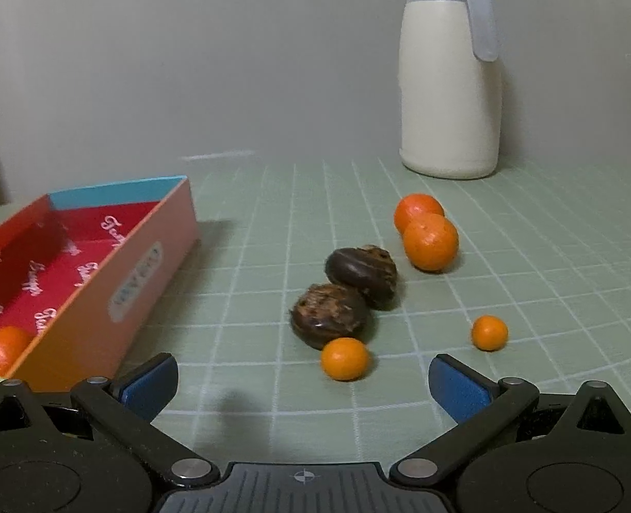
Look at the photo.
Now determine: the pale green gridded mat at (x=563, y=269) or the small round orange citrus fruit at (x=345, y=359), which is farther from the camera? Answer in JSON. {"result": "pale green gridded mat"}
Please report the distance between the lens and the spot at (x=586, y=349). In metres, please. Answer in JSON. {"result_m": 0.185}
From the camera, how far is the spot at (x=449, y=137)? In metres, please. Answer in JSON. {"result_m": 0.417}
please estimate depth for the box at (x=86, y=317)
In metres, please. Answer in JSON. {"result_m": 0.170}
Camera-to-spot at (x=26, y=170) range? In metres, please. Answer in JSON. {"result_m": 0.574}
Checking: how far is the spot at (x=23, y=132) from my camera right now? In metres, please. Answer in JSON. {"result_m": 0.539}
How far does the small round orange citrus fruit at (x=345, y=359) sit from the box at (x=86, y=317)? In metres, please. Answer in JSON. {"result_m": 0.132}
